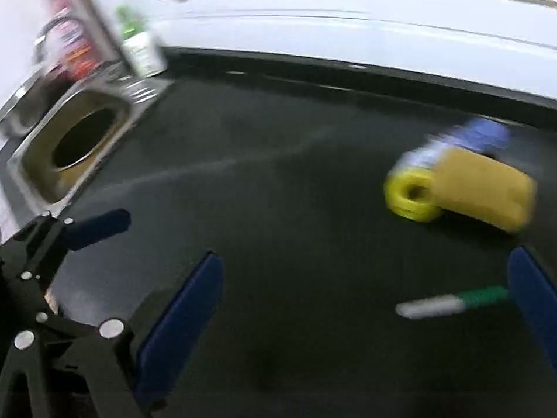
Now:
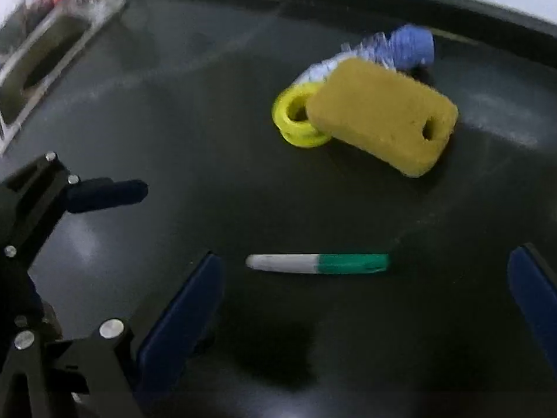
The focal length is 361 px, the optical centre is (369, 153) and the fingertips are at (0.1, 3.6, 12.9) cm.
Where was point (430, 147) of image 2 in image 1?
[523, 211]
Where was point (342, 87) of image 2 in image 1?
[451, 171]
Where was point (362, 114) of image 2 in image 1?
[470, 190]
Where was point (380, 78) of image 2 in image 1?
[479, 162]
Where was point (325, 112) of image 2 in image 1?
[441, 191]
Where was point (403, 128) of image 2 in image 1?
[502, 199]
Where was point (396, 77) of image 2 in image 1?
[488, 160]
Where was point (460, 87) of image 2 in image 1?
[525, 162]
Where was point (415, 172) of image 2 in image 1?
[514, 229]
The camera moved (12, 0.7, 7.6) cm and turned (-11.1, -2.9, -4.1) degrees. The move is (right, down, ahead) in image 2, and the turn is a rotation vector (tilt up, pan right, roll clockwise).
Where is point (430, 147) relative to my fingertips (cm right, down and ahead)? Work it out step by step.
In image 1: (523, 211)
Lens distortion: too large to triangulate
Depth by eye ≈ 25.1 cm
Right of the camera = (x − centre x) × depth / focal length = (430 − 369) × 25.1 / 361 = 4.2 cm
Down from the camera = (y − centre y) × depth / focal length = (147 − 153) × 25.1 / 361 = -0.4 cm
Offset = (right, down, depth) − fingertips = (4.2, -0.4, 25.1) − (0.1, 3.6, 12.9) = (4.1, -4.0, 12.2) cm
Between the fingers? no
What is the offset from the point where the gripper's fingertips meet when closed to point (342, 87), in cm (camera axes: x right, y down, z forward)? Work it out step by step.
In image 1: (451, 171)
Lens distortion: small
Corrected for the turn = (451, 171) rotated by (11.1, 2.9, 4.1) degrees = (472, 107)
Shift in x = 472 − 342 = 130 px
Pixels from centre = 472 − 369 = 103 px
Depth = (focal length × move right − pixels from centre × move ahead) / shift = (361 × 12 − 103 × 7.6) / 130 = (4332 − 782.8) / 130 = 3549.2 / 130 = 27.3 cm
Right of the camera = (x − centre x) × depth / focal length = (342 − 369) × 27.3 / 361 = -2.0 cm
Down from the camera = (y − centre y) × depth / focal length = (87 − 153) × 27.3 / 361 = -5.0 cm
Offset = (right, down, depth) − fingertips = (-2.0, -5.0, 27.3) − (0.1, 3.6, 12.9) = (-2.1, -8.6, 14.4) cm
Between the fingers? no
